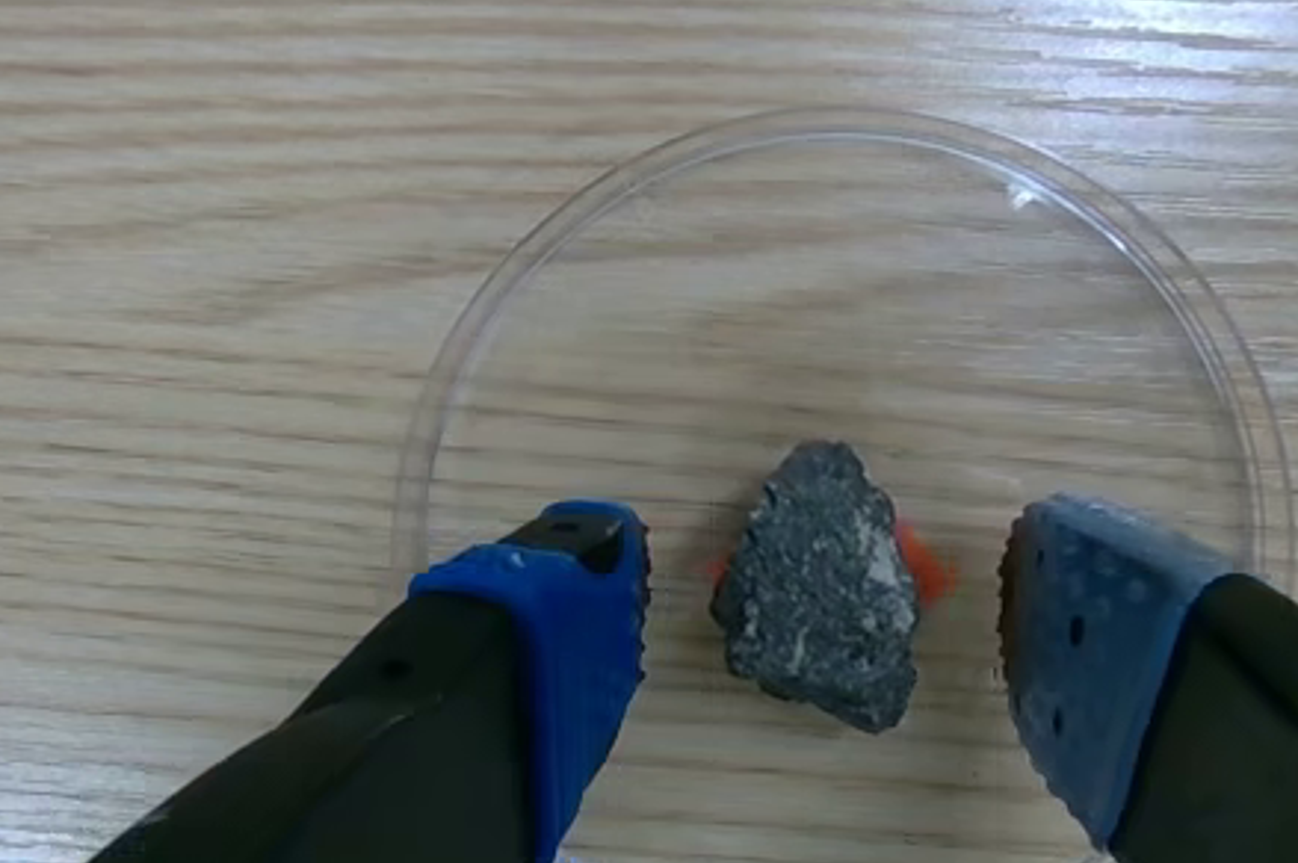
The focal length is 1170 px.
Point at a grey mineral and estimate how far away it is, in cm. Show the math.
Location: (823, 589)
Endpoints: (787, 699), (870, 480)
Span in pixels = sqrt((870 - 787)**2 + (699 - 480)**2) = 234 px
Actual span ~ 2.2 cm
Depth = focal length * actual span / span in pixels = 1170 * 2.2 / 234 = 11.0 cm
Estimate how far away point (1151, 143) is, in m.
0.122
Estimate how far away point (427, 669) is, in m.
0.098
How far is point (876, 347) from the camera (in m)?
0.125
